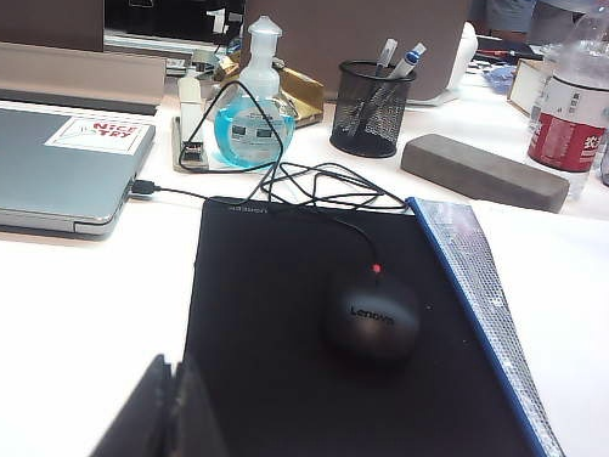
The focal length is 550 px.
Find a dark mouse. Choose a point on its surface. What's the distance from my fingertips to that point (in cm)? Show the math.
Where the fingertips would meet: at (175, 378), depth ≈ 9.6 cm
Dark mouse: at (372, 316), depth ≈ 34.5 cm
Ahead = object depth - fingertip depth = 34.5 - 9.6 = 24.9 cm
Right of the fingertips ≈ 9.9 cm
Down from the fingertips ≈ 5.8 cm
Straight-line distance = √(ahead² + right² + down²) = √(24.9² + 9.9² + 5.8²) = 27.4 cm
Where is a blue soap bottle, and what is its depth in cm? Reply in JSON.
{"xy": [246, 137], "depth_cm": 58.6}
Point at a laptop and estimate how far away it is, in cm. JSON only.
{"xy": [23, 168], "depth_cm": 50.5}
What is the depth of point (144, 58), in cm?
78.7
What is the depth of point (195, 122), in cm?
60.8
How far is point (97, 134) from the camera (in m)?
0.596
